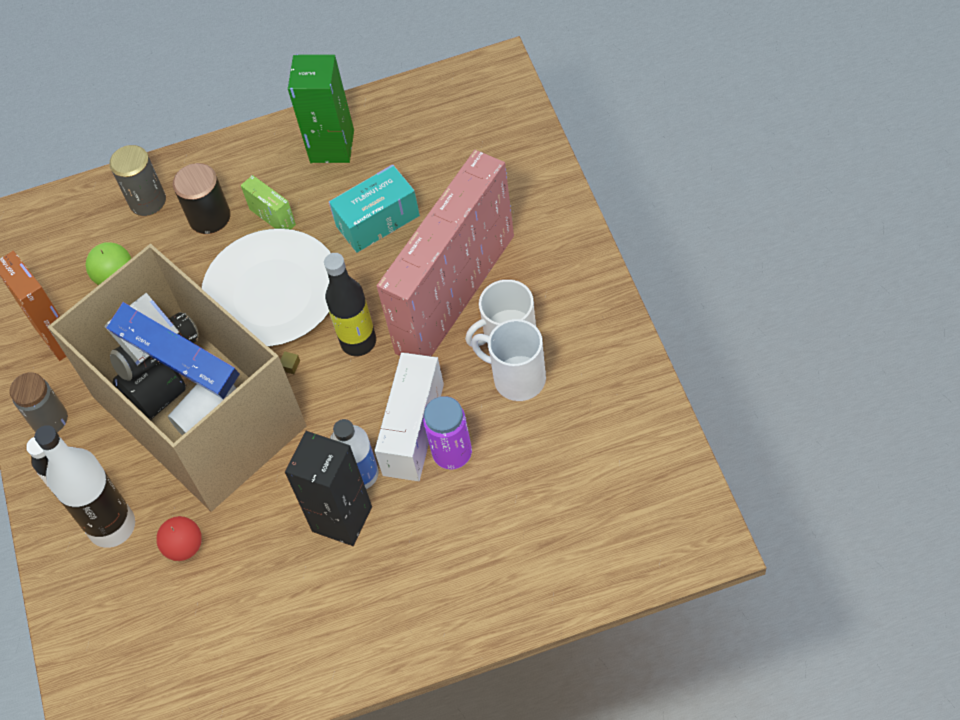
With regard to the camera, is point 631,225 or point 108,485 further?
point 631,225

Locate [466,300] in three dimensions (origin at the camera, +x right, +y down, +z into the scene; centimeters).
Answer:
(-2.2, -9.7, 245.1)

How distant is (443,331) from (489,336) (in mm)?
125

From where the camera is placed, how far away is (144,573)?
7.457 feet

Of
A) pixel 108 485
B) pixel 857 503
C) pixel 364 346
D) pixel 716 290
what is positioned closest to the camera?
pixel 108 485

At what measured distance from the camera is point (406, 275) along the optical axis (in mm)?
2257

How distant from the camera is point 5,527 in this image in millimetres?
3074

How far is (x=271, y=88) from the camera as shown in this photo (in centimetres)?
360.3

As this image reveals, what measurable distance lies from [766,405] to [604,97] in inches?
34.57

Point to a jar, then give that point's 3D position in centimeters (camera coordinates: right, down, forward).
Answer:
[447, 432], at (-4.8, 10.6, 220.9)

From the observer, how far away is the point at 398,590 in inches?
87.49

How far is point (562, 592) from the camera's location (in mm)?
2198

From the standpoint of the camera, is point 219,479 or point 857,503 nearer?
point 219,479

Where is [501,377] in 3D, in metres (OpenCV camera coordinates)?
(0.033, 0.027, 2.317)

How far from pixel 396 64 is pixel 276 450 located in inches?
59.86

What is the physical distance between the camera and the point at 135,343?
221.9cm

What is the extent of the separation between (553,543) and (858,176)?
147.0 centimetres

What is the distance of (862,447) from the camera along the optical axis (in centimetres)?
299.3
